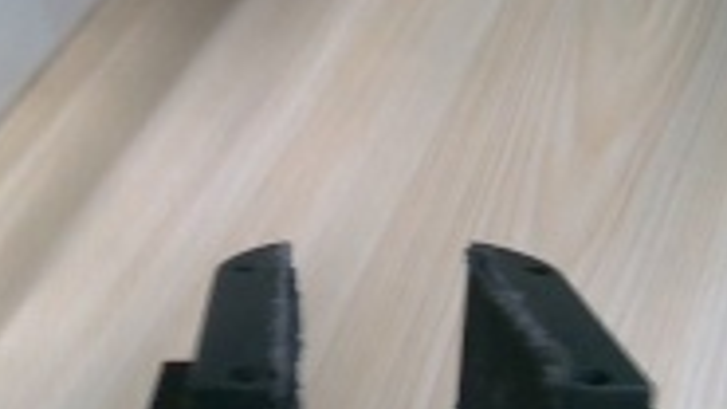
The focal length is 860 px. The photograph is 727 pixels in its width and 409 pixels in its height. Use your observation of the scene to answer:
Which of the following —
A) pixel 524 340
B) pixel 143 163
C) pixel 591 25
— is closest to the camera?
pixel 524 340

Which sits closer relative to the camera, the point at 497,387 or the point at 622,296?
the point at 497,387

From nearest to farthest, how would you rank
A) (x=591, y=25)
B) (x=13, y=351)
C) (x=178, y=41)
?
(x=13, y=351)
(x=178, y=41)
(x=591, y=25)

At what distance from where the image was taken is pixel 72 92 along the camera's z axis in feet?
0.67

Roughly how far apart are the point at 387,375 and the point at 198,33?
0.10m

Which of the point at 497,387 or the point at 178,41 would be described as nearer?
the point at 497,387

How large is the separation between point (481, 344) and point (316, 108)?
4.65 inches

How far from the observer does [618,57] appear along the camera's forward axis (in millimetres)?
245

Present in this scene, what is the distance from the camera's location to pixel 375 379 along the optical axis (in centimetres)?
17.7

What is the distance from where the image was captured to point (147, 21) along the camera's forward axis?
0.22 meters

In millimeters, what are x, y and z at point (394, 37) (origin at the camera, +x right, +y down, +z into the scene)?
(8, -44, 233)

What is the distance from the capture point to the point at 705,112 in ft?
0.78

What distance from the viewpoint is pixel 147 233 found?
0.610 feet

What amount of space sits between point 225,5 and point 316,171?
57 millimetres

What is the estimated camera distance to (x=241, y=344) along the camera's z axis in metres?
0.08

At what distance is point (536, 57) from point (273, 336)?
0.17 metres

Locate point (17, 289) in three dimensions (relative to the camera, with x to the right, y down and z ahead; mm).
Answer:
(-72, 18, 173)

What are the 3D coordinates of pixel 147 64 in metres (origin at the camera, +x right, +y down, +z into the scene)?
(-0.054, -0.035, 0.212)

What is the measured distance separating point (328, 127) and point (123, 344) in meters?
0.07

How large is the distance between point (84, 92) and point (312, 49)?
59 mm

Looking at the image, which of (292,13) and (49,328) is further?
(292,13)

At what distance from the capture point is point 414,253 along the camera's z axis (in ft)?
0.64

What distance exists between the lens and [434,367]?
18.1cm
